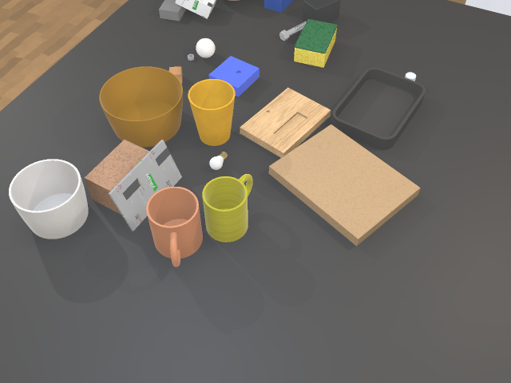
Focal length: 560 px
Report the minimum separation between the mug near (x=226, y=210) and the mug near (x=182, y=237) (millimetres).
8
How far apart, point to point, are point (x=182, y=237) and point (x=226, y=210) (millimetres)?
75
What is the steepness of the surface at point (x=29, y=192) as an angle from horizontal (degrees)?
85
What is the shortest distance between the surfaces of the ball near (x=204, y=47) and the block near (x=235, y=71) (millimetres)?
40
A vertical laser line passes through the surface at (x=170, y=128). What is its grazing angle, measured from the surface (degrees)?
10
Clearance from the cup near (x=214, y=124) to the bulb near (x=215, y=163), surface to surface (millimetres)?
29
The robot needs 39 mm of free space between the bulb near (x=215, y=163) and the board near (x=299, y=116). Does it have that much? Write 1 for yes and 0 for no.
1
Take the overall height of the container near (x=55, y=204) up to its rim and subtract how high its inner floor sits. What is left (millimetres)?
75
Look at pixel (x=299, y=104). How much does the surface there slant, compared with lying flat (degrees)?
0
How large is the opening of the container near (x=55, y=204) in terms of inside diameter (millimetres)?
100
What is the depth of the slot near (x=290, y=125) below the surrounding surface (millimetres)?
4
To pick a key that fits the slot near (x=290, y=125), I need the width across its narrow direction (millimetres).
24
